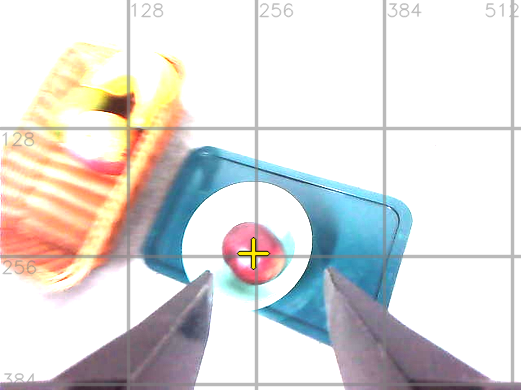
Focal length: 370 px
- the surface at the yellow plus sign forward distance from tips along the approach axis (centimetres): 19
